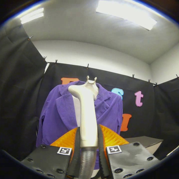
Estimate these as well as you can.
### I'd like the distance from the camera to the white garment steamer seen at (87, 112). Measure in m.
0.133

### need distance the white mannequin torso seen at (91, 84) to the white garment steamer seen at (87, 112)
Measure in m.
0.360

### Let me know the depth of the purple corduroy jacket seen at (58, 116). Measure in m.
0.355

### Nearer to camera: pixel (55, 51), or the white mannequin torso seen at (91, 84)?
white mannequin torso seen at (91, 84)

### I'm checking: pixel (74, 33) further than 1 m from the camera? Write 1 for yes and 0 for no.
1

